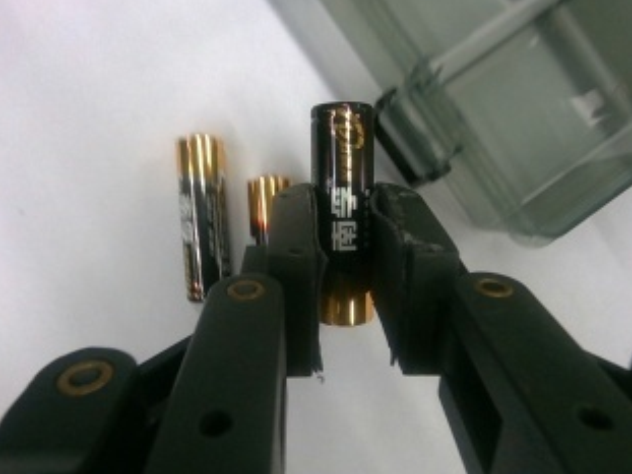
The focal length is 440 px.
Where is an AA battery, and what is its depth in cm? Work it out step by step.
Pixel: (202, 163)
Endpoints: (182, 218), (226, 215)
Span in the image = sqrt((226 - 182)^2 + (218 - 215)^2) = 44 px
True span: about 1.3 cm
Depth = focal length * true span / span in the image = 440 * 1.3 / 44 = 13.0 cm
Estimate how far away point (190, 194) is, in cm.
12.8
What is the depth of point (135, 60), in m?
0.14
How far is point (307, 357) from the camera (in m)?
0.08
